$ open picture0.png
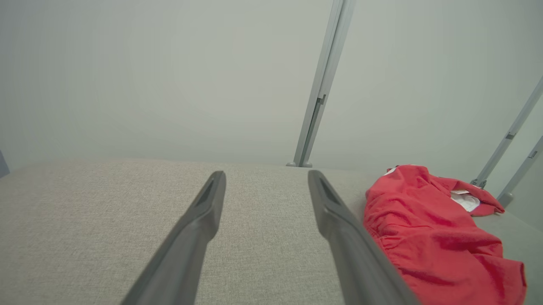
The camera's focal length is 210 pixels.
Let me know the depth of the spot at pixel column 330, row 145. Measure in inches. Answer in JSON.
{"answer_in": 32.0}

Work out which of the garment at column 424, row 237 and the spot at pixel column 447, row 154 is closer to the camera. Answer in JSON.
{"answer": "garment at column 424, row 237"}

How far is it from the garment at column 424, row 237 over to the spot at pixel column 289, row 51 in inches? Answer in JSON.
{"answer_in": 23.0}

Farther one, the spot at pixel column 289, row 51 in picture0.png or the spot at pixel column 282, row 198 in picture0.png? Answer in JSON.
{"answer": "spot at pixel column 289, row 51 in picture0.png"}

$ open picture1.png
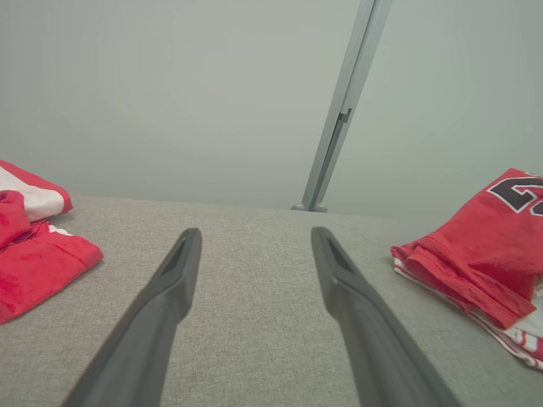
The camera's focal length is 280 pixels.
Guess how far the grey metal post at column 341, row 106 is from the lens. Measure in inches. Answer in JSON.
{"answer_in": 26.7}

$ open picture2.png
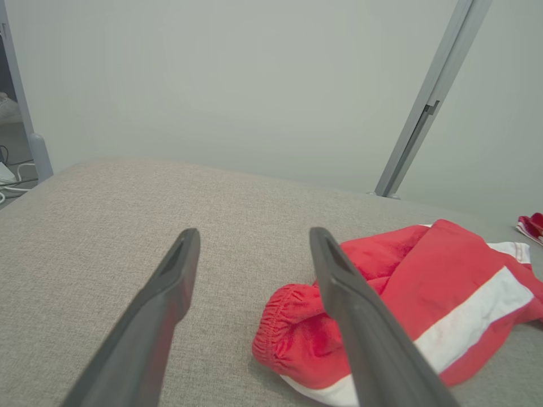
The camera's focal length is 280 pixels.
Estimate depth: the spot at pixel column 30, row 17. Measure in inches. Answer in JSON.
{"answer_in": 23.4}

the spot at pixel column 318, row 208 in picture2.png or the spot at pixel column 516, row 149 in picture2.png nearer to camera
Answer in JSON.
{"answer": "spot at pixel column 318, row 208 in picture2.png"}

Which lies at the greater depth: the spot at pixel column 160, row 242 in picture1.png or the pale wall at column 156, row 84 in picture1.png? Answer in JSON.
{"answer": "pale wall at column 156, row 84 in picture1.png"}

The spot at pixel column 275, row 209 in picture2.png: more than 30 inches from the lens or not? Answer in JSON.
{"answer": false}

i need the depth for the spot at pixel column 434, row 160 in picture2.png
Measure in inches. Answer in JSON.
{"answer_in": 29.7}

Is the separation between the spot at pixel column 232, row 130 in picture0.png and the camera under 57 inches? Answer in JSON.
{"answer": true}

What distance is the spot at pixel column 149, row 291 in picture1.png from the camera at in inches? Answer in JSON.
{"answer_in": 2.8}

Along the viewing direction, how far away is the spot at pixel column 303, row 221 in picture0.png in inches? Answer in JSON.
{"answer_in": 11.8}

